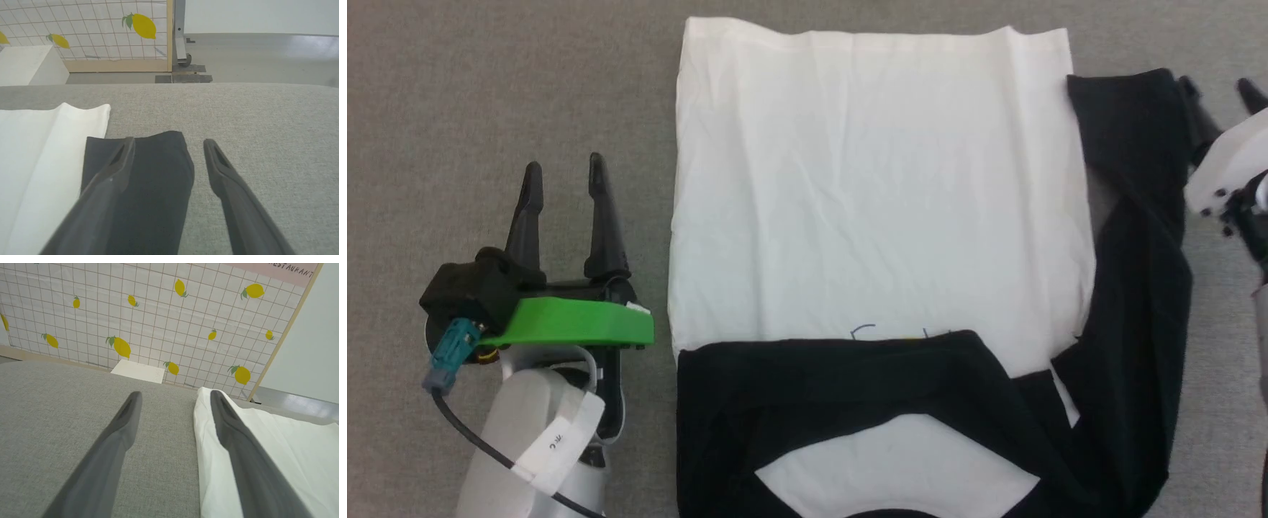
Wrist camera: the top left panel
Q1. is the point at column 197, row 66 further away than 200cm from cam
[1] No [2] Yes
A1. 1

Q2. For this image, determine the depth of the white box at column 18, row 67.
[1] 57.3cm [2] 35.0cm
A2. 1

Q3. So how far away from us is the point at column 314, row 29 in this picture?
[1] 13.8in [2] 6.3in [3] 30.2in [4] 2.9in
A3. 3

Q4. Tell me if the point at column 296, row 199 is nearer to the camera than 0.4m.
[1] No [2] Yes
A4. 2

